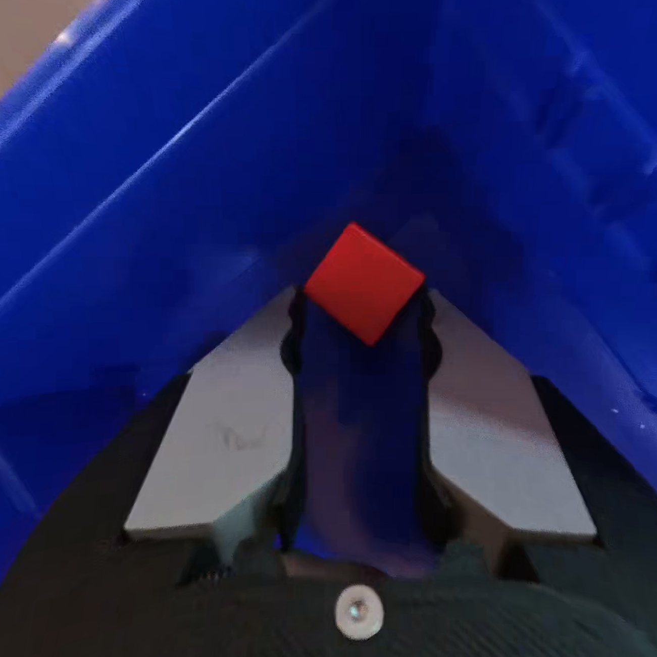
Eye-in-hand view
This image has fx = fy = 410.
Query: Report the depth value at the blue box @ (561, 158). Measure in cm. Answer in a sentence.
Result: Along the camera's viewing axis, the blue box @ (561, 158) is 9.4 cm out.
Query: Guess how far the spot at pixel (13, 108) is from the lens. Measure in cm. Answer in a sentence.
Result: From the viewpoint of this photo, the spot at pixel (13, 108) is 7.4 cm away.
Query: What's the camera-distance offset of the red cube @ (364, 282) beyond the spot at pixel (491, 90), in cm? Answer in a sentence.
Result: Seen from the camera, the red cube @ (364, 282) lies further off than the spot at pixel (491, 90) by about 3.2 cm.
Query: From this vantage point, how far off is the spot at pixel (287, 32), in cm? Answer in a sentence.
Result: The estimated depth of the spot at pixel (287, 32) from the camera is 8.5 cm.
